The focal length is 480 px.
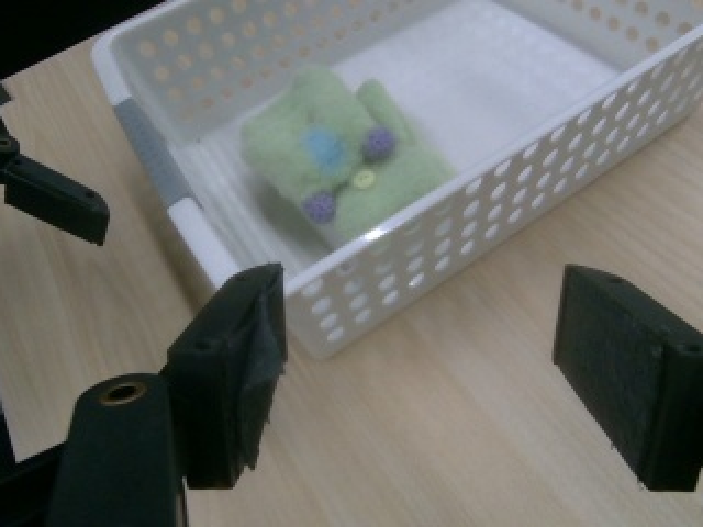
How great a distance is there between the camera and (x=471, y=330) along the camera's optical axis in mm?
229

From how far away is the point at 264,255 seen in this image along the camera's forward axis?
0.27 metres

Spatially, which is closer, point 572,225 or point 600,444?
point 600,444

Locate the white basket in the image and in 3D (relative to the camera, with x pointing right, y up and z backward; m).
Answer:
(484, 220), at (0.060, 0.019, -0.212)

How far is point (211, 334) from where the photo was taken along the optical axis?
0.07 meters

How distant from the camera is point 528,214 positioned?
0.776 ft

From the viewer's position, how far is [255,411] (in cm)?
7.9

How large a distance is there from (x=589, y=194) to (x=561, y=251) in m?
0.04

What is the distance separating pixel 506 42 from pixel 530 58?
2.4 centimetres

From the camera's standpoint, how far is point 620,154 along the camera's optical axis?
0.817ft

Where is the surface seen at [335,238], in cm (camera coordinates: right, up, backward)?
(-0.8, 1.3, -25.1)

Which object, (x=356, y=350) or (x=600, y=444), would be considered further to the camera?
(x=356, y=350)

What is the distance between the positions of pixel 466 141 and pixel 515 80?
63 millimetres

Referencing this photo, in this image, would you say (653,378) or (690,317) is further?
(690,317)

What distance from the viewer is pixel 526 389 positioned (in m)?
0.21

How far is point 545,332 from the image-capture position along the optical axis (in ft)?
0.73

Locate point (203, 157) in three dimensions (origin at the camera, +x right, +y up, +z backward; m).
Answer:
(-0.098, 0.071, -0.323)

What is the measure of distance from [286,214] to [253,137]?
4.9 centimetres
